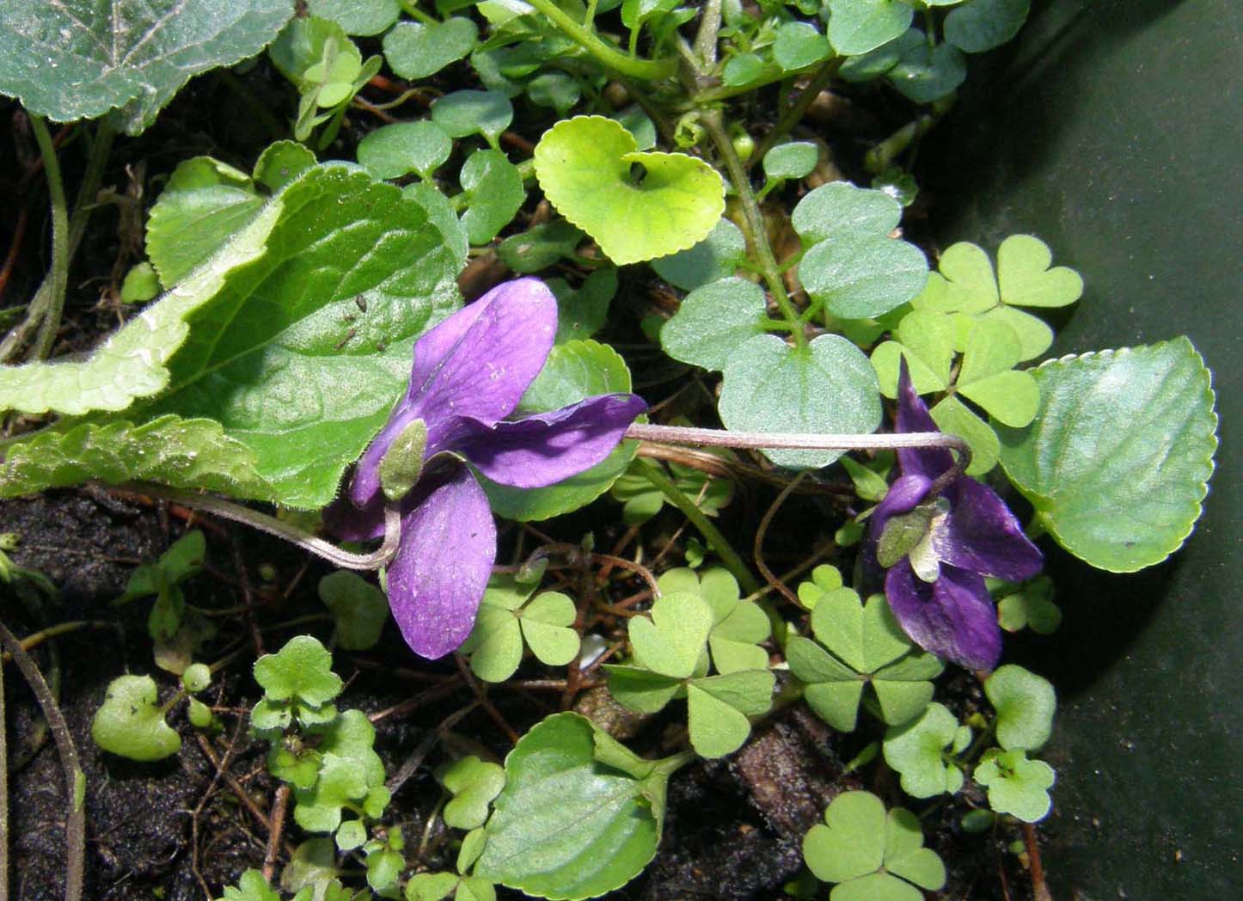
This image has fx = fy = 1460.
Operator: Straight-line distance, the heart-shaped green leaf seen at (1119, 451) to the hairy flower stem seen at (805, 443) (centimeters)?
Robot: ~2.1 cm.
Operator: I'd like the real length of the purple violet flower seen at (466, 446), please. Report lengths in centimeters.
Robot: ~2.0 cm.
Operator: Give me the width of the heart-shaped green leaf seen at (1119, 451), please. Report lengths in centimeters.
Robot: ~1.3 cm.
